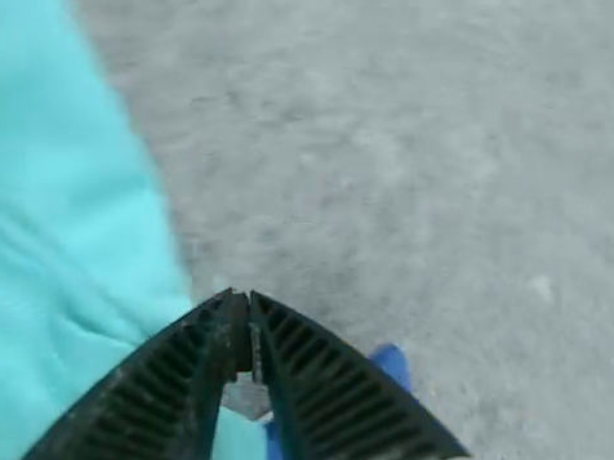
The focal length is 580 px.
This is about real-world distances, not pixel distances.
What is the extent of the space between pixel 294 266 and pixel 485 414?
117mm

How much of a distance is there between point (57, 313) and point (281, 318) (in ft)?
0.193

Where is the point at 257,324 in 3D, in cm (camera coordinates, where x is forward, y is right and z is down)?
(12.4, -1.1, 2.0)

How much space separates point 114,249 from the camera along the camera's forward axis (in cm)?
14.7

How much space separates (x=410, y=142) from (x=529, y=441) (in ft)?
0.501

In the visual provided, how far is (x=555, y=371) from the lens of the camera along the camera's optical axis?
0.859ft

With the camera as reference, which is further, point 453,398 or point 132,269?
point 453,398

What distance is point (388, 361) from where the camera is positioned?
0.188m

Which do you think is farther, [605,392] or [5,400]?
[605,392]

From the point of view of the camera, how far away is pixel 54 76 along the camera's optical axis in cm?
13.4

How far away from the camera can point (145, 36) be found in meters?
0.150

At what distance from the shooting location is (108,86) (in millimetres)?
148

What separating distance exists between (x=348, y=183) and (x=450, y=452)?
0.114 m

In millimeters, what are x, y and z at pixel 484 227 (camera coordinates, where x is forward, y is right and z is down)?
(223, 67, -1)

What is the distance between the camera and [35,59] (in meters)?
0.131

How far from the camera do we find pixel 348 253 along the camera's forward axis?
195 mm

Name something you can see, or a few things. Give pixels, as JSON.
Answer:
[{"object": "blue shirt", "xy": [392, 366]}]

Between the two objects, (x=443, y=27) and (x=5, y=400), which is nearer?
(x=5, y=400)
